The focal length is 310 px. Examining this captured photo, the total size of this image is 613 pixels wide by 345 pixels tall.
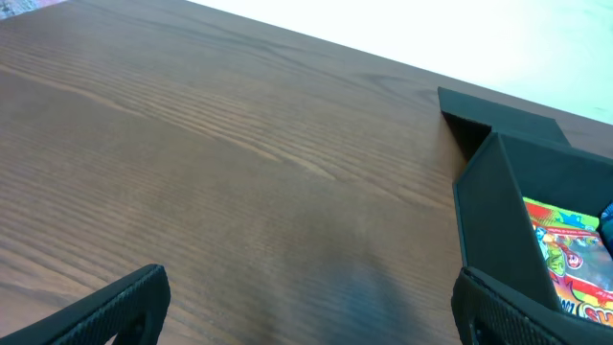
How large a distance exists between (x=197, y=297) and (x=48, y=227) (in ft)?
0.428

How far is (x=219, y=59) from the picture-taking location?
458 mm

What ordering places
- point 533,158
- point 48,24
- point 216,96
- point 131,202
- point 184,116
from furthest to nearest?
point 48,24, point 216,96, point 184,116, point 533,158, point 131,202

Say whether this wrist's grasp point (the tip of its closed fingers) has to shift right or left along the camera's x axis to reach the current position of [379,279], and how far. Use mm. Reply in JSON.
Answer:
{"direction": "right", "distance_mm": 59}

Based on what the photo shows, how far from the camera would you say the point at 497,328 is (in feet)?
0.242

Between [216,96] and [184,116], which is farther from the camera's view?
[216,96]

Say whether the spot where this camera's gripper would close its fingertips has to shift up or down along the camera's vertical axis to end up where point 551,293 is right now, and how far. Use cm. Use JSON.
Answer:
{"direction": "down", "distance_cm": 3.4}

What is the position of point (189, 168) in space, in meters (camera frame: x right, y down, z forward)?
(-0.116, -0.005, 0.301)

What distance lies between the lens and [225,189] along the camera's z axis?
29.1 cm

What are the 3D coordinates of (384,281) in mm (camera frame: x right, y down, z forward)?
(62, 88, 253)

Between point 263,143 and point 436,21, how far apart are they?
15.29 inches

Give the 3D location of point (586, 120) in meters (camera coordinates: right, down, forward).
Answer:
(0.482, -0.092, 0.533)

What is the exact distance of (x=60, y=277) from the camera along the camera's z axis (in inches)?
8.37

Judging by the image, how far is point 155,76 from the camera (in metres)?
0.400

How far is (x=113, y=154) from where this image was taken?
11.66 inches

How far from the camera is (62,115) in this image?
12.65 inches

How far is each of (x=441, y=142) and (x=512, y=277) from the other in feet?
0.764

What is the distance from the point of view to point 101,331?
6.7cm

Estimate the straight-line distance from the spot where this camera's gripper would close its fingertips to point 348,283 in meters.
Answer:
0.163

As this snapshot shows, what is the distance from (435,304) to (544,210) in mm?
179

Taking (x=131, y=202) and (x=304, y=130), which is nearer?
(x=131, y=202)

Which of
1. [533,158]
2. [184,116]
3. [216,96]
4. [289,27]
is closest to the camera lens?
[533,158]

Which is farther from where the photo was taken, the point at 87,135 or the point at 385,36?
the point at 385,36

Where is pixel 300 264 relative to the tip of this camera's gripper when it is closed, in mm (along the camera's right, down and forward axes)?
(-6, 40, 155)

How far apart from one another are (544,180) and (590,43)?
0.337 m

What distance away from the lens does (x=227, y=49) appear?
0.484 m

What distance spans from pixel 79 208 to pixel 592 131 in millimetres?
706
